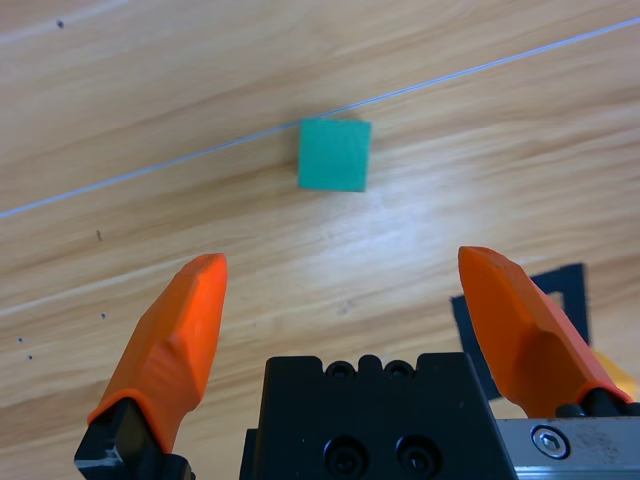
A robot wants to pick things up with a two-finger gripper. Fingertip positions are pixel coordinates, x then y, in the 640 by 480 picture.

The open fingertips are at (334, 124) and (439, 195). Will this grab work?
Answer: No

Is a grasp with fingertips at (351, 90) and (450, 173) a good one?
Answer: No

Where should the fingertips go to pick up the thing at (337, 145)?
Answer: [[282, 151], [379, 154]]

